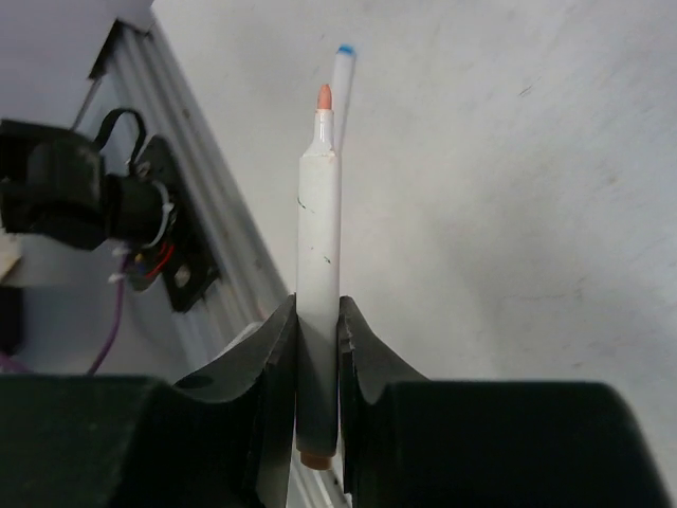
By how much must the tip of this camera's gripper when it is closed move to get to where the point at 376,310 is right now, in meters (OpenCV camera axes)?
(0.030, 0.016, 0.117)

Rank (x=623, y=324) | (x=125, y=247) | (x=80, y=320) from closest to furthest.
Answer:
(x=623, y=324) < (x=125, y=247) < (x=80, y=320)

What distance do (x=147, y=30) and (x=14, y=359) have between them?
55.1cm

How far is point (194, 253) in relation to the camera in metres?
0.39

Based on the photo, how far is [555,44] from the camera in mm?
217

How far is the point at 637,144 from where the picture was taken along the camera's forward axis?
190 mm

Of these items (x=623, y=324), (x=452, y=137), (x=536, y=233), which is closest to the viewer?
(x=623, y=324)

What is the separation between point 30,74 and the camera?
549 millimetres

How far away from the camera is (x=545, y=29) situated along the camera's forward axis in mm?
221

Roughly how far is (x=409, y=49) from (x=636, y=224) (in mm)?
174

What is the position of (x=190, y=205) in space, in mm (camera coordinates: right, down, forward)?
(-146, -54, 407)

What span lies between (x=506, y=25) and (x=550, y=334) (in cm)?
17.4

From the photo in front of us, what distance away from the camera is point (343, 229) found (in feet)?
0.95

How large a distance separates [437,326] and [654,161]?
13.1cm

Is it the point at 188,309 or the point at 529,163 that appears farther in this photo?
the point at 188,309

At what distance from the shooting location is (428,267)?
0.25 meters

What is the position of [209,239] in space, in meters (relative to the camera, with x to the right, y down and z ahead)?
(-0.121, -0.019, 0.388)

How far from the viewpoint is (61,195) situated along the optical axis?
1.009 feet

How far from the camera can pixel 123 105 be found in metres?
0.54

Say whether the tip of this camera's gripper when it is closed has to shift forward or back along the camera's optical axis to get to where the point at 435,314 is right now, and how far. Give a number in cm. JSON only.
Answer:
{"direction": "forward", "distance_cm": 9.2}

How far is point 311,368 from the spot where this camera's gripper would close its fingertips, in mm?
34

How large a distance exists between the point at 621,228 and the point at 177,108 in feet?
1.43

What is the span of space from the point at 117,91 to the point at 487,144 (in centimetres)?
52.3

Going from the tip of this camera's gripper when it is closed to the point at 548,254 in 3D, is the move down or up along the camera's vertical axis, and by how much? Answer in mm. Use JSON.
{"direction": "up", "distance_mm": 19}

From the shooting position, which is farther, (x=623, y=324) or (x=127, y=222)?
(x=127, y=222)

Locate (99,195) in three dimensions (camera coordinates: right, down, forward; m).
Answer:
(-0.197, -0.054, 0.339)

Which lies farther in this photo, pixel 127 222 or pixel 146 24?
pixel 146 24
